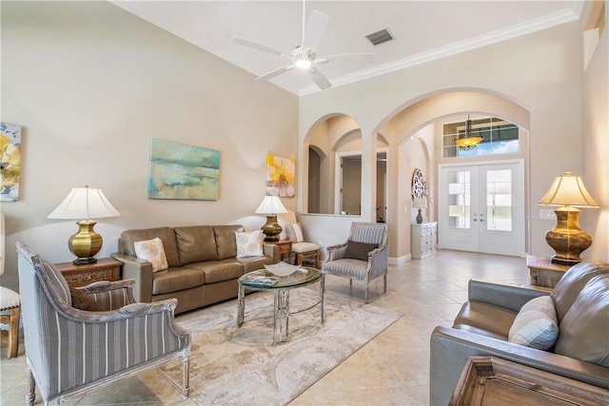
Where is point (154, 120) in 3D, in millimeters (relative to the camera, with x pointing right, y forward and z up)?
(-1981, 3715, 1094)

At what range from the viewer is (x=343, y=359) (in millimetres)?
2295

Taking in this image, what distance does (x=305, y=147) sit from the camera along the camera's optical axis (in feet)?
19.6

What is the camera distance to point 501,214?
732 cm

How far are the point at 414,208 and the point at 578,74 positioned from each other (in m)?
4.18

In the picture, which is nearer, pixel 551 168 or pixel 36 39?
pixel 36 39

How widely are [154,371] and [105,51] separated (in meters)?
3.45

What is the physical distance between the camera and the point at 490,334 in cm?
171

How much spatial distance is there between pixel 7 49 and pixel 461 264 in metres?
7.60

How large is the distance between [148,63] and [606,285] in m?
4.69

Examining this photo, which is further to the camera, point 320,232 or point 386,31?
point 320,232

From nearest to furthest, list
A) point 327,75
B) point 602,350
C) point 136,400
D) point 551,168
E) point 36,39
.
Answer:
point 602,350 → point 136,400 → point 36,39 → point 551,168 → point 327,75

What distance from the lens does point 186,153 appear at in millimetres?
4016

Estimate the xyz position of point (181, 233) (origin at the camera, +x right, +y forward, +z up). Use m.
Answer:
(-1.63, 3.72, -0.40)

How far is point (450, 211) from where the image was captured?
8.20 metres

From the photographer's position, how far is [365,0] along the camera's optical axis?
10.5 ft

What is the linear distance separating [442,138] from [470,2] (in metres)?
5.53

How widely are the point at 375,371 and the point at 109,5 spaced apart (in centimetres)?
474

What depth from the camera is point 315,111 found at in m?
5.75

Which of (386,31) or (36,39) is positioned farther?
(386,31)

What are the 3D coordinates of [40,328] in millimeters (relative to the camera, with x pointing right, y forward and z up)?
(-1316, 1400, -626)

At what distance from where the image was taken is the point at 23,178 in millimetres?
2742

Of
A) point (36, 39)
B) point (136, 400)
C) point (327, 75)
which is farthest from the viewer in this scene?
point (327, 75)
